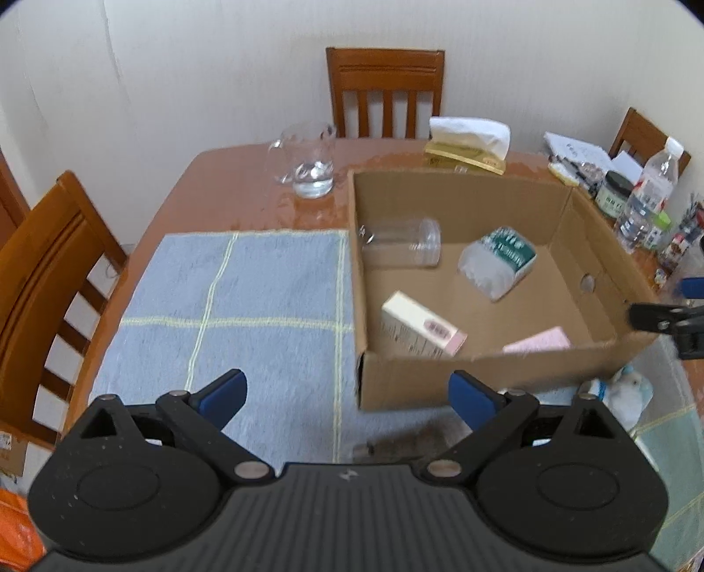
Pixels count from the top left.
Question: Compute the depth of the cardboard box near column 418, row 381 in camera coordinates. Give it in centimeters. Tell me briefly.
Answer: The depth of the cardboard box near column 418, row 381 is 20.8 cm.

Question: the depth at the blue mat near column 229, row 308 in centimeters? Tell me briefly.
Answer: The blue mat near column 229, row 308 lies at roughly 33.9 cm from the camera.

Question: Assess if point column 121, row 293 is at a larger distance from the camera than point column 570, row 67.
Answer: Nope.

